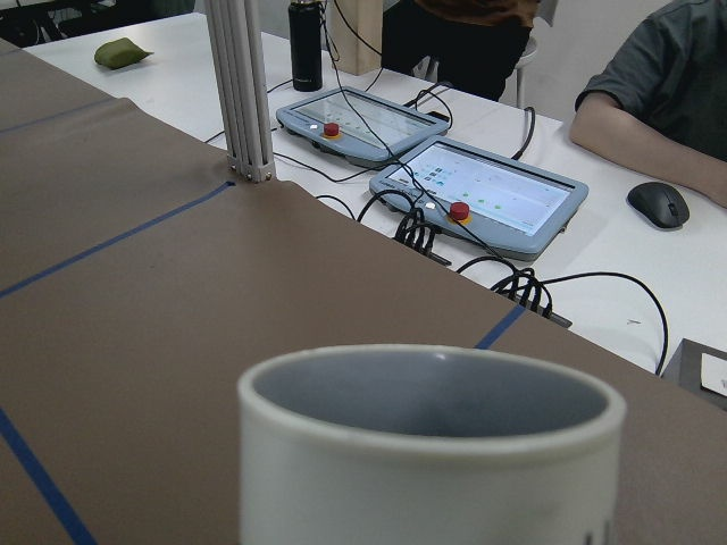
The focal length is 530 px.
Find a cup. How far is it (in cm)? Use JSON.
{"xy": [377, 443], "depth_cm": 8.9}
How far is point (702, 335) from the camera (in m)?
0.639
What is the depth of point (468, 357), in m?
0.157
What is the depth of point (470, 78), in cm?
152.9
